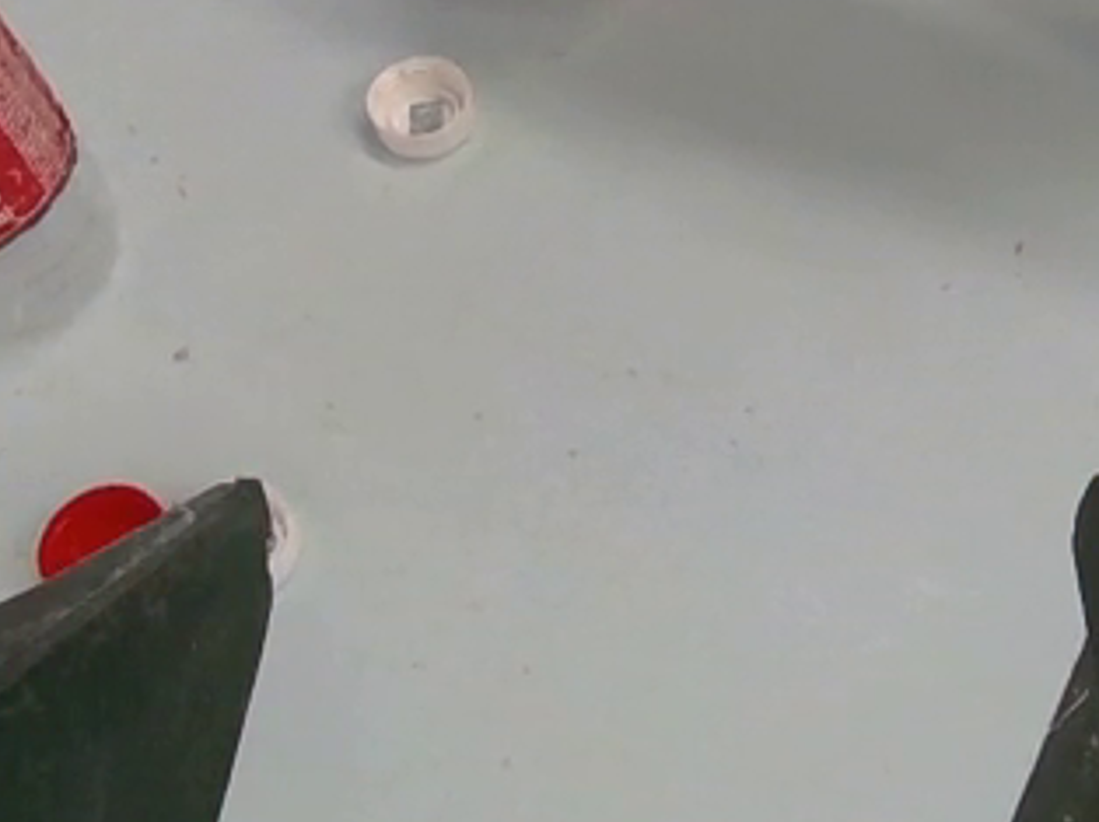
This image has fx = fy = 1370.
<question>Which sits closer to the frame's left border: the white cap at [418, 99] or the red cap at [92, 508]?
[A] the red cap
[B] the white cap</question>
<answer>A</answer>
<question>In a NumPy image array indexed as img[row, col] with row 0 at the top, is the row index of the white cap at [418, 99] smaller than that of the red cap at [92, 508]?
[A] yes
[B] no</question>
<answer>A</answer>
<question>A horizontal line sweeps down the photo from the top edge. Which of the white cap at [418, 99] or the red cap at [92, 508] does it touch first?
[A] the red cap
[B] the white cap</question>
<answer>B</answer>
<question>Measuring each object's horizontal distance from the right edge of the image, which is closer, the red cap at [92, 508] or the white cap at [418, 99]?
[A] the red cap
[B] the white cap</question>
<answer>B</answer>
